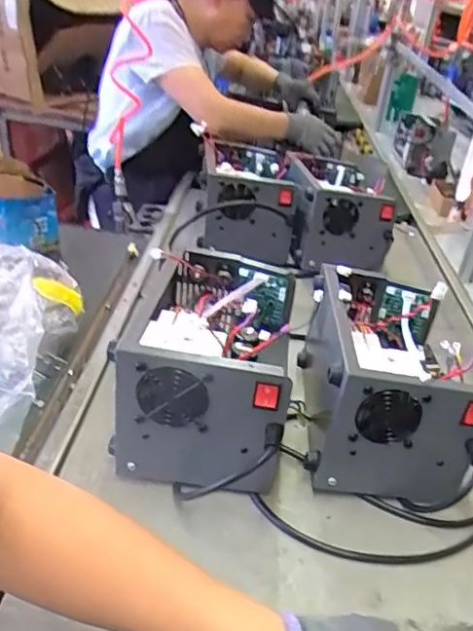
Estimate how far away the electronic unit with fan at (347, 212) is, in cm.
114.9
